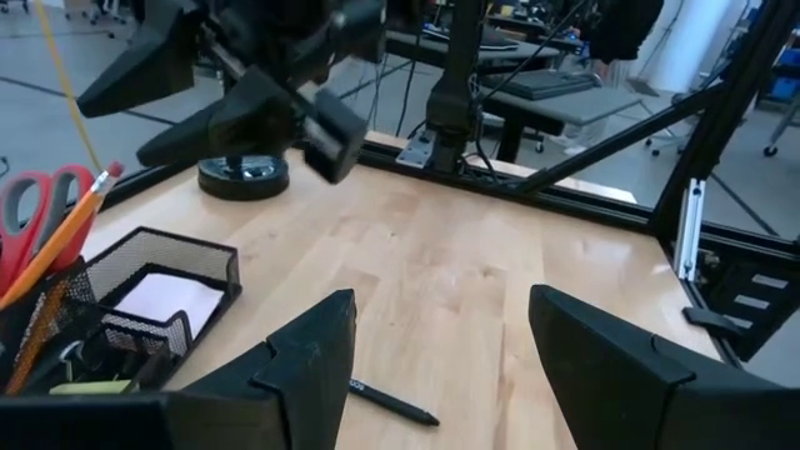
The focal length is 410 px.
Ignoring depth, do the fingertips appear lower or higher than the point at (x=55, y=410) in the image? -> higher
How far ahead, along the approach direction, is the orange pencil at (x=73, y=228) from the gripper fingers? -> 0.145 meters
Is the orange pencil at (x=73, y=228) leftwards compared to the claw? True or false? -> true
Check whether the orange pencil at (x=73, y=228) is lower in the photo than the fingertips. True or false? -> false
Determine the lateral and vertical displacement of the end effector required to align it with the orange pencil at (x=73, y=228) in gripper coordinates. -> left: 0.223 meters / down: 0.032 meters
